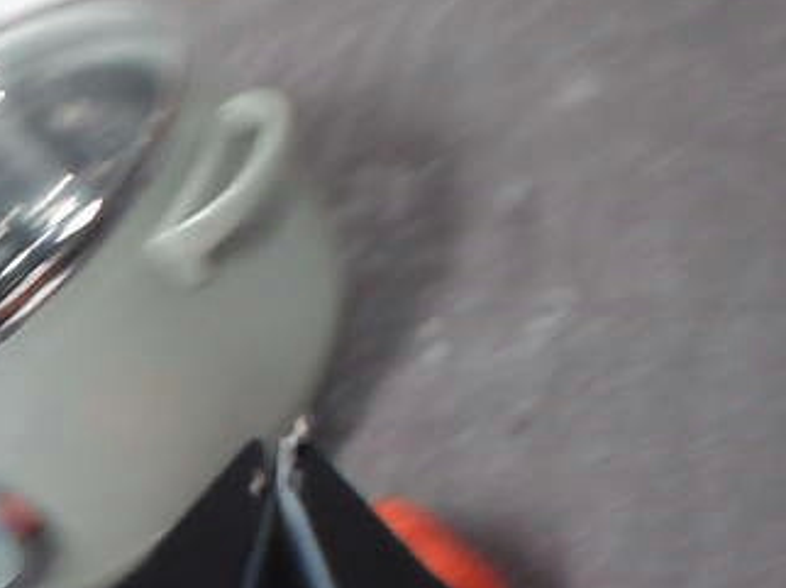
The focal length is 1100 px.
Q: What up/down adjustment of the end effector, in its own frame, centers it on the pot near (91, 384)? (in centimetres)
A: down 9.4 centimeters
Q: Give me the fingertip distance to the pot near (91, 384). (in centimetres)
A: 22.8 centimeters
